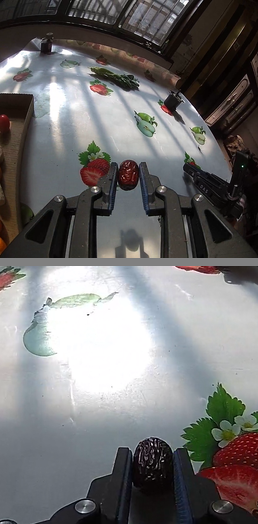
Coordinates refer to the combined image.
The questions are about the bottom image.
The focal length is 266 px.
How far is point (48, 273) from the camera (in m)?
0.292
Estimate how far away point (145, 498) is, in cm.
12.0
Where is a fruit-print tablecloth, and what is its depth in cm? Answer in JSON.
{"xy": [88, 347], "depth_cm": 19.4}
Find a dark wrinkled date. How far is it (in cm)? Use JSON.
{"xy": [152, 470], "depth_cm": 11.2}
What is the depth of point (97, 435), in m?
0.145
